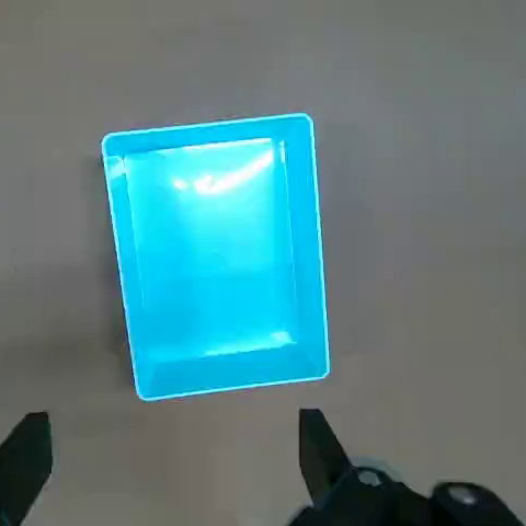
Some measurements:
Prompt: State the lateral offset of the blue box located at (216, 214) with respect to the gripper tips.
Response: right: 2.7 centimetres

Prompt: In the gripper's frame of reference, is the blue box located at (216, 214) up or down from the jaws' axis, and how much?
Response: up: 7.4 centimetres

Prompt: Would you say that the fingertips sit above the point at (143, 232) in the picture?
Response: no

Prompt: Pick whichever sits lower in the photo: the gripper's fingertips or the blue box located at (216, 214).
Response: the gripper's fingertips

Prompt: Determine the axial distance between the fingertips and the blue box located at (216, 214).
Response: 44.3 centimetres

